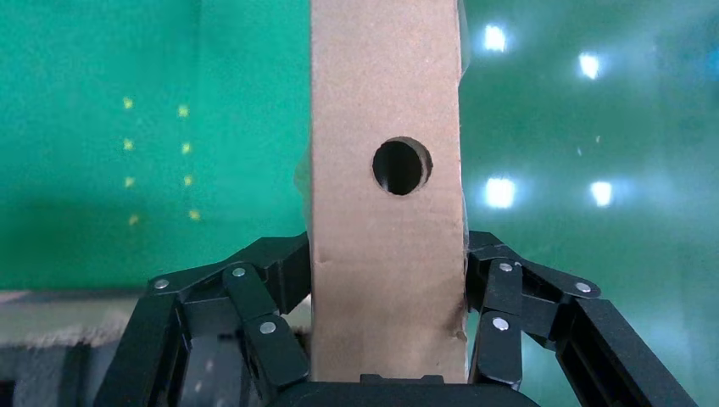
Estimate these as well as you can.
- camera depth of pixel x=570, y=128: 721 millimetres
- pixel x=32, y=279 camera depth: 451 millimetres
- pixel x=103, y=28 vs pixel x=519, y=37 closest: pixel x=103, y=28
